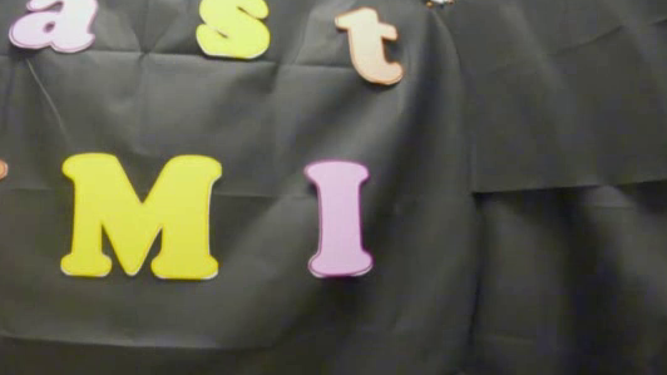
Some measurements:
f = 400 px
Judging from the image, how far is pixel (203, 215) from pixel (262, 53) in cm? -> 52.2
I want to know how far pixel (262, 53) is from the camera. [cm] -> 102.1
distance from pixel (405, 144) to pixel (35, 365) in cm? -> 111.8
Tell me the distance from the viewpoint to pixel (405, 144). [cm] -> 109.8
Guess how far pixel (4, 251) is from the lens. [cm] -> 66.2
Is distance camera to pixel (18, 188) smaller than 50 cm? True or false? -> False.
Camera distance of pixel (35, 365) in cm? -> 61.9
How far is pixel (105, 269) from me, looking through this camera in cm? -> 75.5
